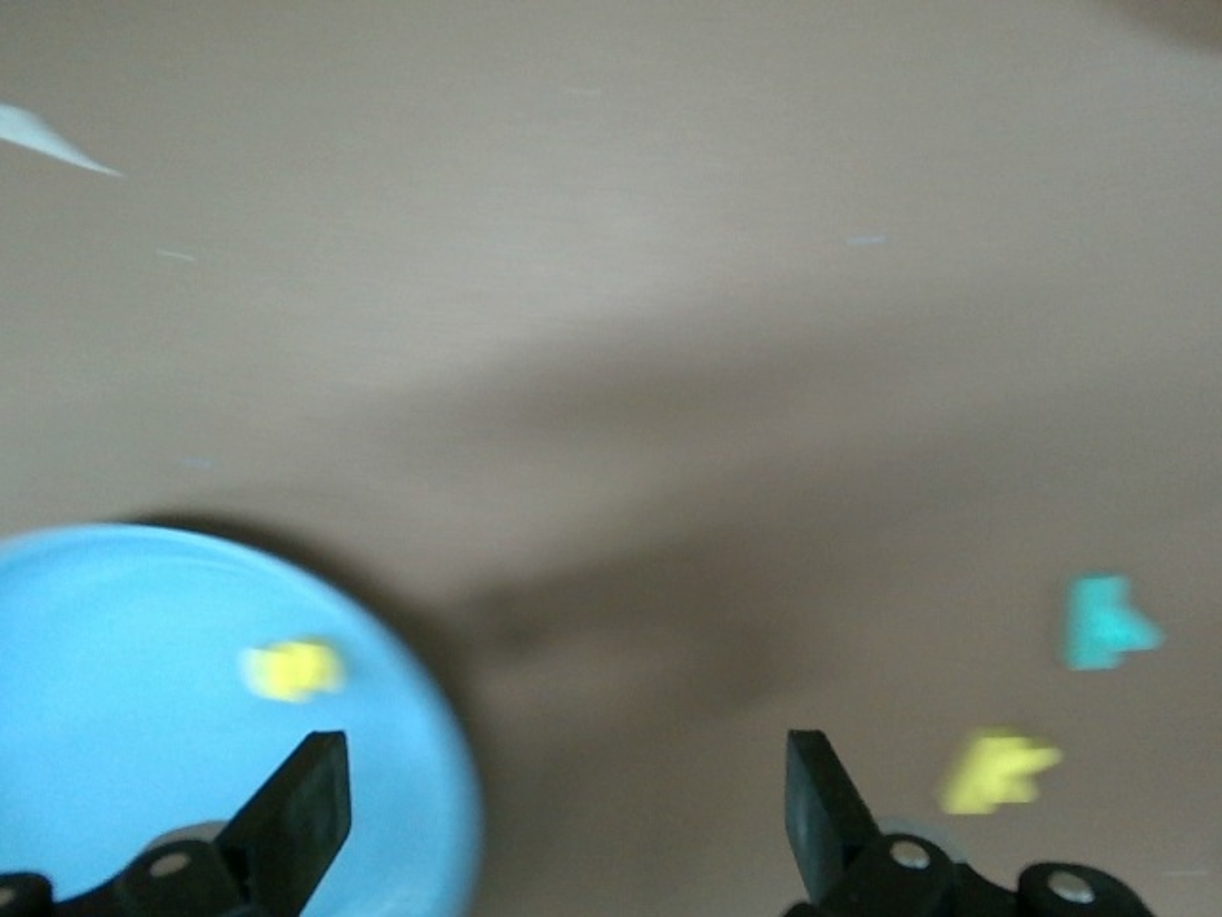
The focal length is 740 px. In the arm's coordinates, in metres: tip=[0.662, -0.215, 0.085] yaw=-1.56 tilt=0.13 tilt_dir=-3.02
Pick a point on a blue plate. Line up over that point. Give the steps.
Blue plate: pixel (115, 767)
Spot straight below the gripper: (582, 588)
Error right in the picture: about -0.164 m
Error up in the picture: about -0.058 m
Picture right, in the arm's axes = (cos(yaw), sin(yaw)) = (cos(-1.56), sin(-1.56)) = (0.011, -1.000)
Picture up, in the arm's axes = (-sin(yaw), cos(yaw)) = (1.000, 0.011)
Move = error right * picture right + error up * picture up = -0.164 * (0.011, -1.000) + (-0.058) * (1.000, 0.011) = (-0.060, 0.163) m
Goal = tip + move = (0.662, -0.215) + (-0.060, 0.163) = (0.602, -0.052) m
Distance to move = sqrt((-0.060)^2 + 0.163^2) = 0.174 m
Lined up before the move (within 0.02 m)? 0.174 >= 0.02, so no
